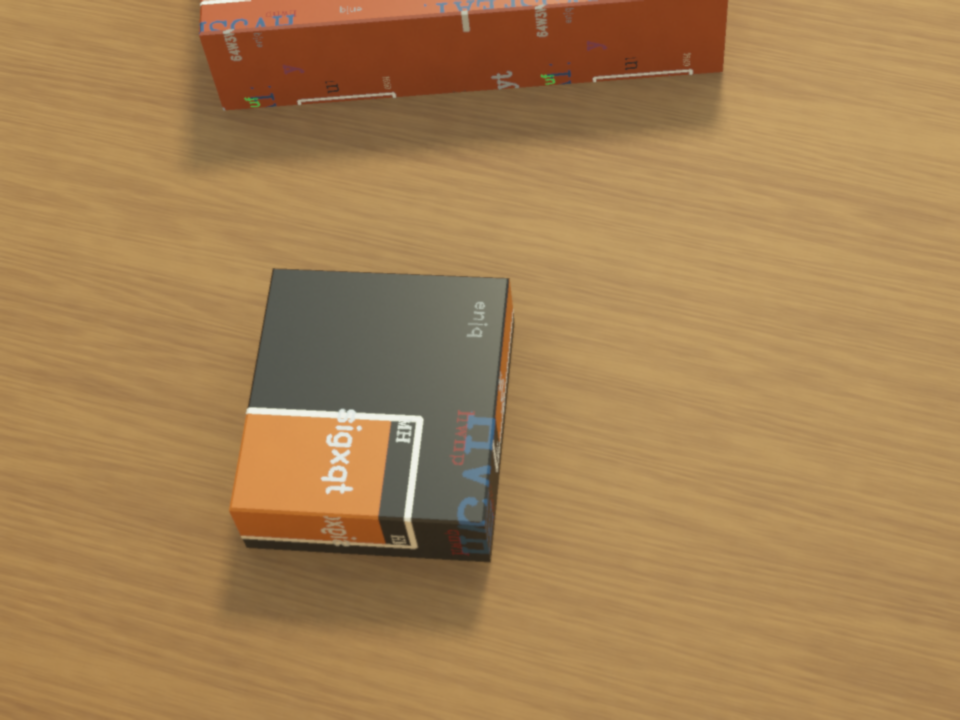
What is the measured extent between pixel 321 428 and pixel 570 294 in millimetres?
97

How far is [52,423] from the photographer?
54.2 centimetres

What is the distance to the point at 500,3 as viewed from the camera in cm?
55.8

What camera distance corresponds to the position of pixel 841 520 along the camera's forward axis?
0.51m

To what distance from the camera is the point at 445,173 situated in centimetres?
57.7

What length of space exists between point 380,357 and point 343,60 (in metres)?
0.12

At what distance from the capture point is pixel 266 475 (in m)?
0.50

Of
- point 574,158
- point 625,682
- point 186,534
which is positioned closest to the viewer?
point 625,682

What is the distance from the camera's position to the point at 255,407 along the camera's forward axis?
0.51m

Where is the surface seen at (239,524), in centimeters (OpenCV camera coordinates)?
(-6.8, 4.7, 50.0)

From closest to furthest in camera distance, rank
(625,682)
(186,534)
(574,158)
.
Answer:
(625,682)
(186,534)
(574,158)

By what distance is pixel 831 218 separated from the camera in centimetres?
55.7

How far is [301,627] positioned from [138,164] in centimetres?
17.7

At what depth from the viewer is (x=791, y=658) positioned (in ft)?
1.60

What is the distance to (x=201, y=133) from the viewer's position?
0.59m

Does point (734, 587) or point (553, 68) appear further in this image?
point (553, 68)

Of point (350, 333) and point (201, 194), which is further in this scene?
point (201, 194)

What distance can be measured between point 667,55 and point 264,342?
16.9 centimetres

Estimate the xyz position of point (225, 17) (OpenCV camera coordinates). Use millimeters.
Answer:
(-82, -110, 563)

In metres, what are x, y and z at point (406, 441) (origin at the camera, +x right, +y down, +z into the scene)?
(-0.021, 0.023, 0.498)

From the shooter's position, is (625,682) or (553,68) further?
(553,68)

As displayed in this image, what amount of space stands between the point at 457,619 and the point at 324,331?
93mm

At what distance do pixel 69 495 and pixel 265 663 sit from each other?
0.08 metres
